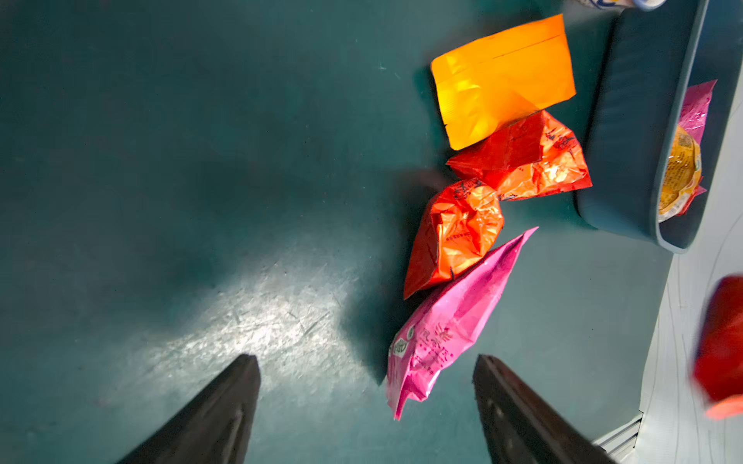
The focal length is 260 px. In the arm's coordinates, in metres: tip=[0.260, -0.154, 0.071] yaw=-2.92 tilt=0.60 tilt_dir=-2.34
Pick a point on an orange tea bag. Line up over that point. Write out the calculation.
Orange tea bag: pixel (504, 76)
Spot straight below the gripper: (314, 303)
Error right in the image ≈ 0.125 m
Error up in the image ≈ 0.130 m
Image right, in the arm's axes = (cos(yaw), sin(yaw)) = (cos(-2.92), sin(-2.92)) = (-0.976, -0.220)
Image up, in the arm's axes = (-sin(yaw), cos(yaw)) = (0.220, -0.976)
Move = error right × image right + error up × image up = 0.125 × (-0.976, -0.220) + 0.130 × (0.220, -0.976) = (-0.093, -0.154) m
Goal = tip + move = (0.260, -0.154) + (-0.093, -0.154) = (0.167, -0.308) m
Length of the move = √((-0.093)² + (-0.154)²) = 0.180 m
Lined up already (within 0.02 m)? 0.180 ≥ 0.02, so no
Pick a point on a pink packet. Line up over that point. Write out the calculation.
Pink packet: pixel (442, 329)
Spot straight below the gripper: (314, 303)
Error right in the image ≈ 0.064 m
Error up in the image ≈ -0.013 m
Image right, in the arm's axes = (cos(yaw), sin(yaw)) = (cos(-2.92), sin(-2.92)) = (-0.976, -0.220)
Image up, in the arm's axes = (-sin(yaw), cos(yaw)) = (0.220, -0.976)
Move = error right × image right + error up × image up = 0.064 × (-0.976, -0.220) + (-0.013) × (0.220, -0.976) = (-0.065, -0.001) m
Goal = tip + move = (0.260, -0.154) + (-0.065, -0.001) = (0.195, -0.155) m
Length of the move = √((-0.065)² + (-0.001)²) = 0.065 m
Lined up already (within 0.02 m)? 0.065 ≥ 0.02, so no
